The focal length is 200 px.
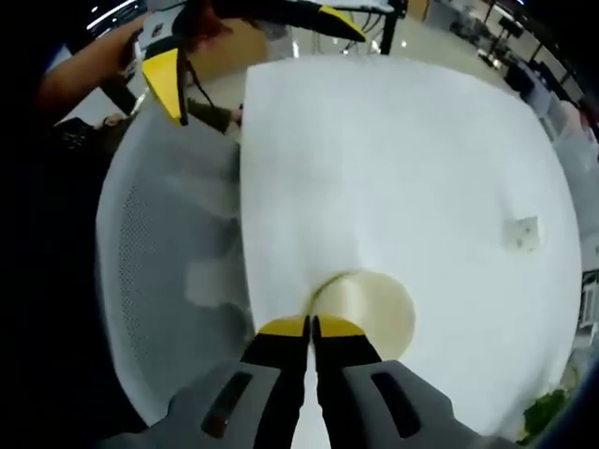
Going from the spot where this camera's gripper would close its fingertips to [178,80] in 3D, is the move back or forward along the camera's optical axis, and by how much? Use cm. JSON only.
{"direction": "back", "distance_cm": 7.3}

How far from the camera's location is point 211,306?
0.719ft

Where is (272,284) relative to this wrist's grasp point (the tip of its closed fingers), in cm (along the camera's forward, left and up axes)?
(10.4, 5.5, -1.4)

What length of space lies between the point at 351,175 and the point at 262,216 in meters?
0.13

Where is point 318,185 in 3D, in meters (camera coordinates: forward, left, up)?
(0.257, -0.012, 0.055)

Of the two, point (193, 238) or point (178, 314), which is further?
point (193, 238)

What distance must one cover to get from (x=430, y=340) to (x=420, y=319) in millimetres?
39

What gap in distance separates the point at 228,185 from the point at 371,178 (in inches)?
8.02

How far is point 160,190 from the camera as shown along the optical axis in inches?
7.09

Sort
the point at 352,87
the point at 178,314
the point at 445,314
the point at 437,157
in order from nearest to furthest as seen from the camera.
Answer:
the point at 178,314, the point at 445,314, the point at 437,157, the point at 352,87

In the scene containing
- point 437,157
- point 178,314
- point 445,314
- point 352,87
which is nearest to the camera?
point 178,314

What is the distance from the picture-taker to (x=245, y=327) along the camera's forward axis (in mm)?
248

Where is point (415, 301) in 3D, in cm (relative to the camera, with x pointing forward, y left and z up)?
(21.6, -13.5, -9.4)

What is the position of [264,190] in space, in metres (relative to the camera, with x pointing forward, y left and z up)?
(0.260, 0.060, 0.050)

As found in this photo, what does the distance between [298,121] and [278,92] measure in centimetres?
9.5

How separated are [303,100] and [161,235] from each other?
303 millimetres

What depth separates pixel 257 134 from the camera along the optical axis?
0.28 m

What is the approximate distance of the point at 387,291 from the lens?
218mm

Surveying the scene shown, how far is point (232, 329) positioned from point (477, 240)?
0.39 metres

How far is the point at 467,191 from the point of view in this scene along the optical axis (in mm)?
245

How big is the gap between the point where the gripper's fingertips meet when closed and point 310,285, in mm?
103

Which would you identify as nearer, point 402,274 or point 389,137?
point 402,274

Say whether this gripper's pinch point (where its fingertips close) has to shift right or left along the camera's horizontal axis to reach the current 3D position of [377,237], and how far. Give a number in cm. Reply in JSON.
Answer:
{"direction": "right", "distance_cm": 7.4}

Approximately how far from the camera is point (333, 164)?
263 mm

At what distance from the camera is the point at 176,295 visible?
0.598 ft

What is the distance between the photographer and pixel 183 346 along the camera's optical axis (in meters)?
0.17

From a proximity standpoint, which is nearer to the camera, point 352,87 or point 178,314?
point 178,314
